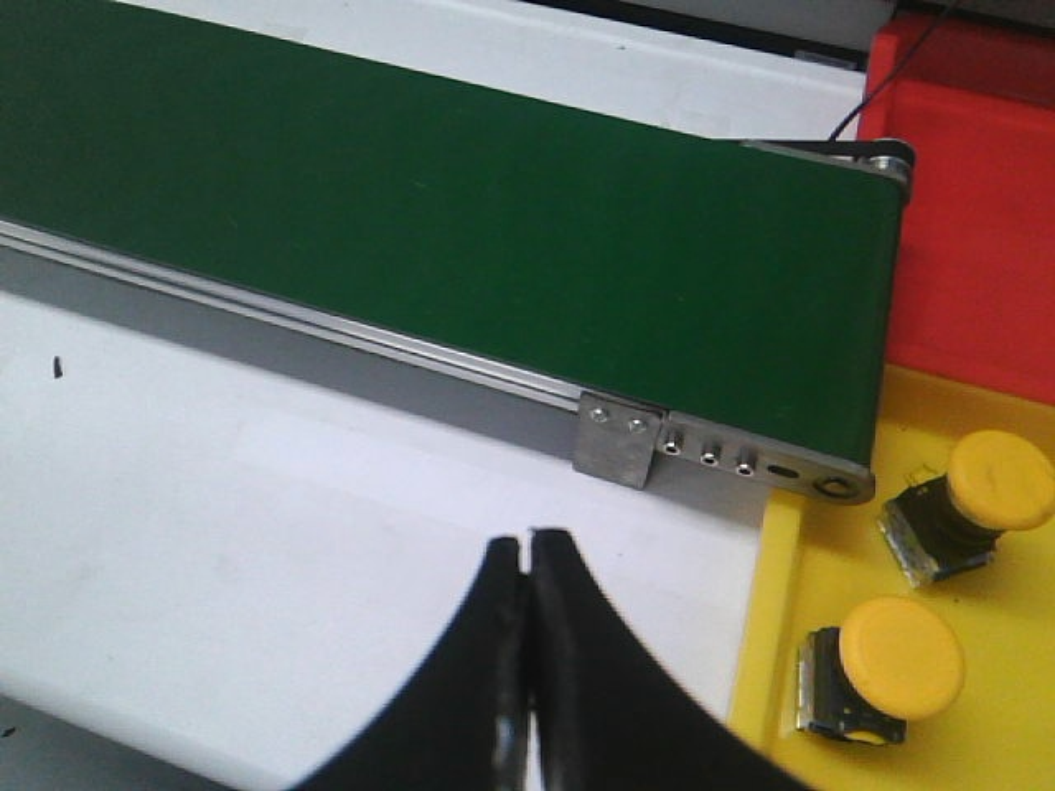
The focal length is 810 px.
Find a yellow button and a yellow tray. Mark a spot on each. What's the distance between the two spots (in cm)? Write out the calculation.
Yellow button: pixel (899, 651), depth ≈ 25.7 cm
Yellow tray: pixel (826, 561), depth ≈ 35.1 cm
Offset in the image plane ≈ 1.4 cm
Depth offset = 35.1 - 25.7 = 9.4 cm
Distance = sqrt(offset in the image plane^2 + depth offset^2) = sqrt(1.4^2 + 9.4^2) = 9.5 cm
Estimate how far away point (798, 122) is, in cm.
48.6
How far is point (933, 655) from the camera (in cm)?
25.7
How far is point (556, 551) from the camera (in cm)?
10.5
